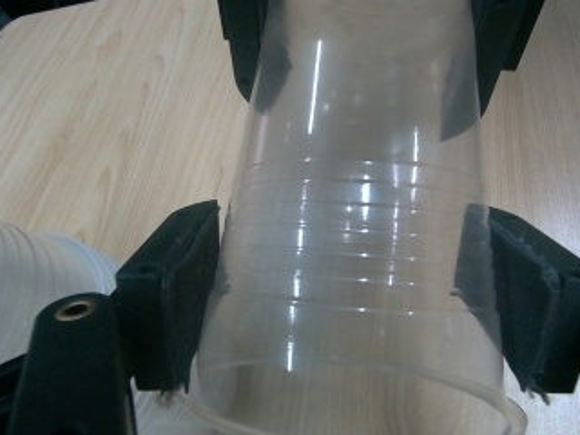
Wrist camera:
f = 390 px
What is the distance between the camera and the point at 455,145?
9.3 cm, roughly.
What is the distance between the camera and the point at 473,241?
7.9 cm, roughly.
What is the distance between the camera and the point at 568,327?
6.7 cm, roughly.
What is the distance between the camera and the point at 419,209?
8.9 cm, roughly.
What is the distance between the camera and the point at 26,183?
30.9 cm, roughly.
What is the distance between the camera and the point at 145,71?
33.4 cm, roughly.
